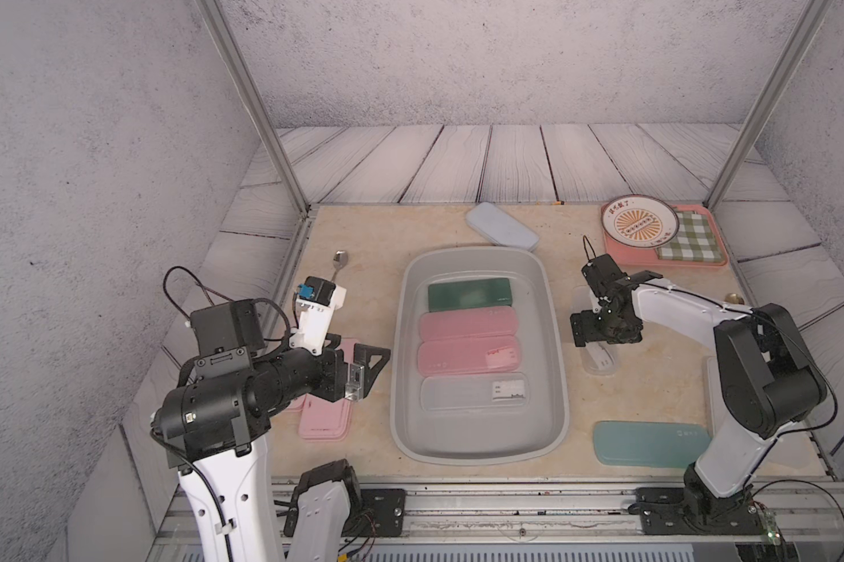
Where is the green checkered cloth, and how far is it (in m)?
(694, 239), 1.131 m
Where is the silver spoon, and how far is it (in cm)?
(340, 257), 110.1 cm
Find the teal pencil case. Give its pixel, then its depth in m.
(625, 443), 0.829 m
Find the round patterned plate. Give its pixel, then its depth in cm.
(633, 221), 117.8 cm
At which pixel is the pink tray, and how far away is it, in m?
(697, 234), 1.149 m
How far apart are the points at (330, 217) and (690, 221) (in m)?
0.997
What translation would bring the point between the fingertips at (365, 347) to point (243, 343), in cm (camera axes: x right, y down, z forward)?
-8.3, -4.8, -17.1
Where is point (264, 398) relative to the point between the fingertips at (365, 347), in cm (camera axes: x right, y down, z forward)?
-4.0, -0.5, -21.2
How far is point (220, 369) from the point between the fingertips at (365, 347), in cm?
21.7
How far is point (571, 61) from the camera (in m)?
0.956
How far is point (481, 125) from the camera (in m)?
1.077
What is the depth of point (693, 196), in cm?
125.3
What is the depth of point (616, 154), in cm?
115.1
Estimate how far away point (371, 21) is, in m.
0.892
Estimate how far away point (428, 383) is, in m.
0.883
